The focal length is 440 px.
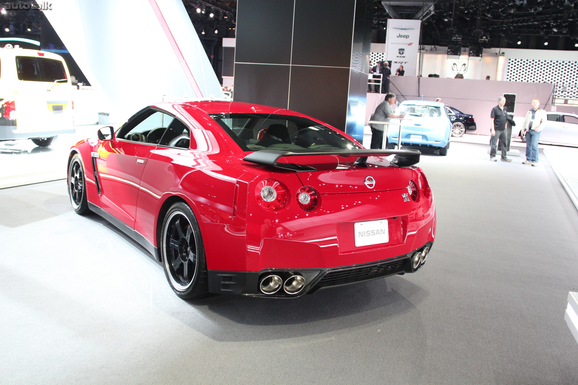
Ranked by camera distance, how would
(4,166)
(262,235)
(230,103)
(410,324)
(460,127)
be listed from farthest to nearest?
(460,127) > (4,166) > (230,103) > (410,324) > (262,235)

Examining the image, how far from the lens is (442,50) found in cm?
2872

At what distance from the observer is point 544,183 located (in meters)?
8.38

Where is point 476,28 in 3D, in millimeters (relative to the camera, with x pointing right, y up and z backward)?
(10309, 9032, -24406)

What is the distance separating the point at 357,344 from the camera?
2.34 meters

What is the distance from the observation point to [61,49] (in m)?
7.41

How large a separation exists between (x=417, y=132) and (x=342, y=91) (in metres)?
4.22

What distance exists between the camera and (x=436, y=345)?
2.38 metres

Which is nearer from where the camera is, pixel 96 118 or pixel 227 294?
pixel 227 294

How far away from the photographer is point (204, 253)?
2.42 meters

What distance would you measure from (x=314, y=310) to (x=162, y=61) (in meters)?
7.96

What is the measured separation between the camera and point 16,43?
6844 millimetres

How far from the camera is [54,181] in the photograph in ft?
20.7

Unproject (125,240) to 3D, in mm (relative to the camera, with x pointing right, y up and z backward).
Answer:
(-1421, -419, -3854)

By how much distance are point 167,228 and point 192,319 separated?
0.60 m

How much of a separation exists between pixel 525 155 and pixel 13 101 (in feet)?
42.2

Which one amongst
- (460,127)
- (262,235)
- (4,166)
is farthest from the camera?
(460,127)

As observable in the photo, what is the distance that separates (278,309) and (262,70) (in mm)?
6477

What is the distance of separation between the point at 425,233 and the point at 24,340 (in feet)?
7.43

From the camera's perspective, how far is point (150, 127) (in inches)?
173

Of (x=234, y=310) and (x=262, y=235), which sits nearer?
(x=262, y=235)

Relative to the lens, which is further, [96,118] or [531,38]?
[531,38]

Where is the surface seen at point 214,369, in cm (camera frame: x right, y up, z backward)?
(-34, -82, -205)
